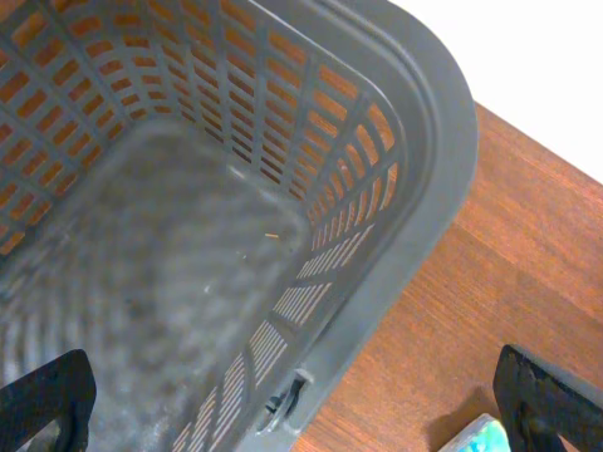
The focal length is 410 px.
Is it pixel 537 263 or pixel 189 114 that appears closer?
pixel 189 114

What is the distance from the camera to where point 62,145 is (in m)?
0.357

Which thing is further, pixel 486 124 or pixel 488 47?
pixel 486 124

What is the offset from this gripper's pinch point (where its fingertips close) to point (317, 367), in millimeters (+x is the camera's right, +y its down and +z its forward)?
(7, 17, 53)

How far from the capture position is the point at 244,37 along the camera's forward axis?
9.29 inches

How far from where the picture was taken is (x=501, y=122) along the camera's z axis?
1.633 ft

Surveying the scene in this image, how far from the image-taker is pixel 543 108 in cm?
45.6

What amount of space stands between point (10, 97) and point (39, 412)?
0.303 m

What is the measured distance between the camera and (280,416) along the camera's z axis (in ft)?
0.471

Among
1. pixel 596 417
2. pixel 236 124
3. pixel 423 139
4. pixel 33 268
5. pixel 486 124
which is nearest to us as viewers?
pixel 596 417

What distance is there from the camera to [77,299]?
1.298ft

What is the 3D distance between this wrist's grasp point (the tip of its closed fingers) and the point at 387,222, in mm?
92

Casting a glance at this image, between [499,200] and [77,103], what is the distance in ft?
1.465

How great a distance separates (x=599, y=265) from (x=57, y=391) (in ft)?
1.792

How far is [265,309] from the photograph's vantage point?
1.319 ft

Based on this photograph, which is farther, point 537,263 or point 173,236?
point 537,263

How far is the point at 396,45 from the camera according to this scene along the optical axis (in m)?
0.179

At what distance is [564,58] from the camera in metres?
0.395

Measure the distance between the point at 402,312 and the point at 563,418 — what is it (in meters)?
0.379

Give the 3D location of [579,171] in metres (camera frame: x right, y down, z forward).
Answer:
(0.335, -0.066, 0.489)

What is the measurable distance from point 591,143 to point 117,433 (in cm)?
57.8

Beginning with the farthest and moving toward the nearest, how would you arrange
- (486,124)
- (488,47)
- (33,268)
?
(486,124) > (488,47) > (33,268)

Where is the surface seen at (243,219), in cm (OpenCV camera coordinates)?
(-6.1, -0.7, 42.5)

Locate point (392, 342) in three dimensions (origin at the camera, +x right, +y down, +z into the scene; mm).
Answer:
(96, 123, 431)

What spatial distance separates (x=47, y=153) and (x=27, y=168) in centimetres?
2.2

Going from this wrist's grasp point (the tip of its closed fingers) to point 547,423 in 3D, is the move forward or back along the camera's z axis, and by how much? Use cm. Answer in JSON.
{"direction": "back", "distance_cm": 2.0}

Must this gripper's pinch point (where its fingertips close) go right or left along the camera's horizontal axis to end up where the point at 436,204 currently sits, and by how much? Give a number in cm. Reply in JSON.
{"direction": "right", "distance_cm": 5.6}
